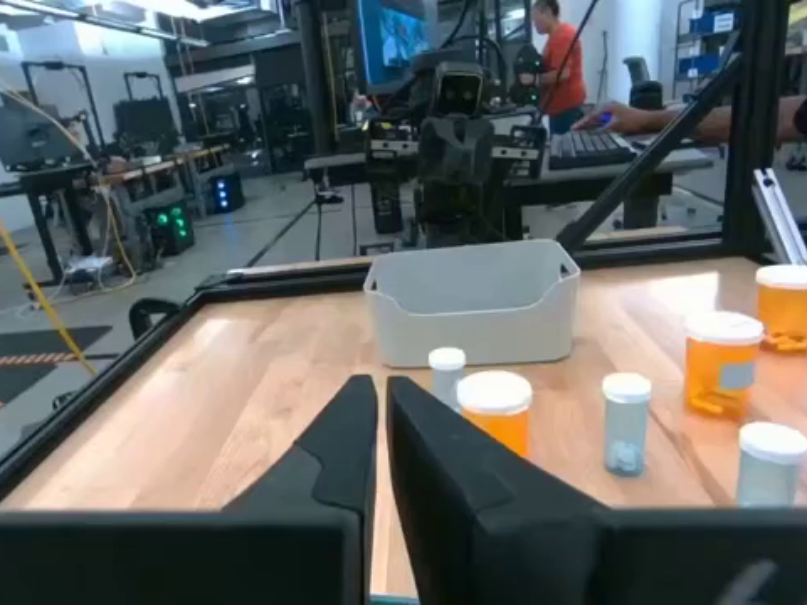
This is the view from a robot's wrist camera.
Prompt: Turning the picture a quarter turn counterclockwise, is the white cap @ (x=770, y=442) then above or below the bottle @ (x=627, y=387)?
a) above
b) below
Response: a) above

Prompt: Were the wrist camera rolled upside down about its lens axis, would the white cap @ (x=770, y=442) show up to the left or right of the bottle @ (x=627, y=387)?
a) left
b) right
Response: a) left

